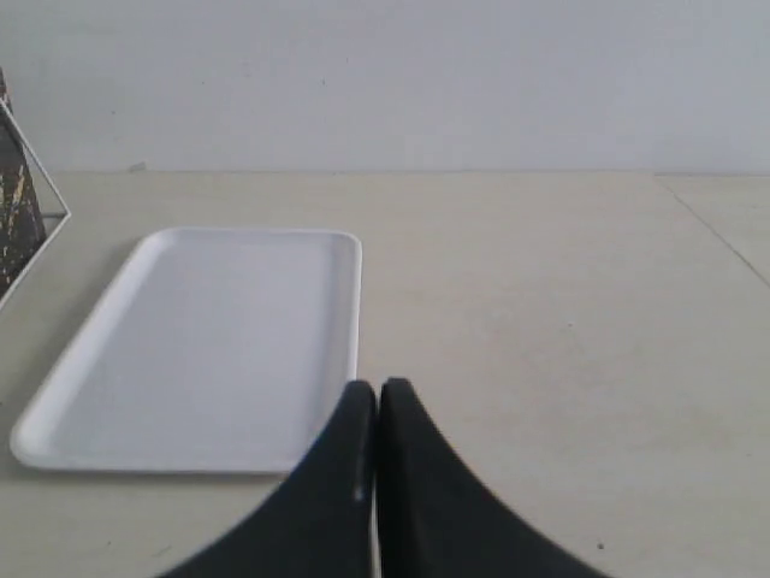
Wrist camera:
The tray located at (205, 337): still ahead of the fingertips after they advance 0.1 m in the direction they face? (Y/N)
Answer: Y
teleop check: sideways distance from claw to the tray located at (205, 337) (m)? Round it. Reply in plain English.
Answer: Roughly 0.12 m to the left.
